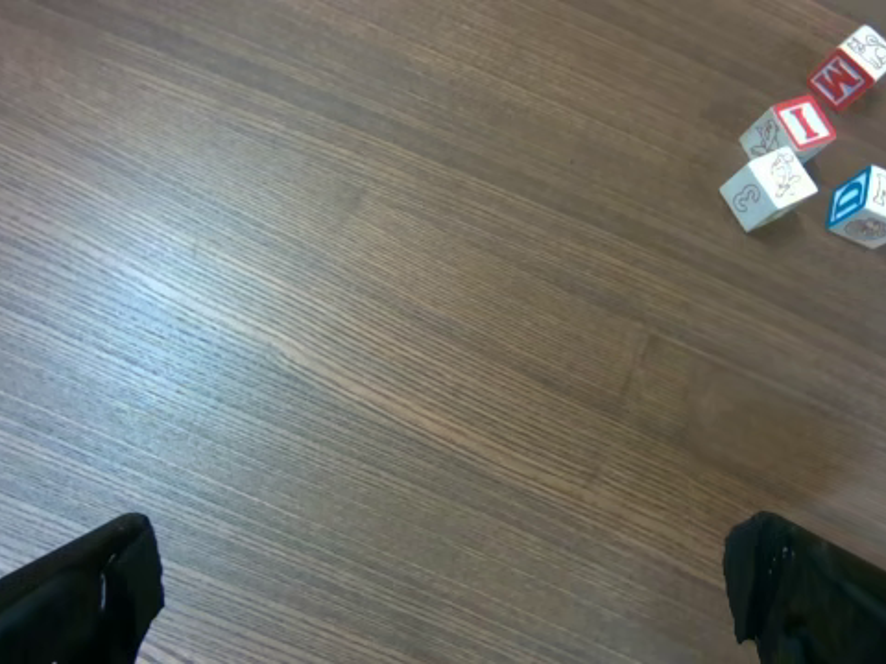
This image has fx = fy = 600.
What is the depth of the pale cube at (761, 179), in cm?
31.5
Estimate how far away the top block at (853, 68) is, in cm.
36.7
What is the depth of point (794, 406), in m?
0.311
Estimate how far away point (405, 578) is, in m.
0.259
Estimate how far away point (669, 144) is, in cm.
35.0
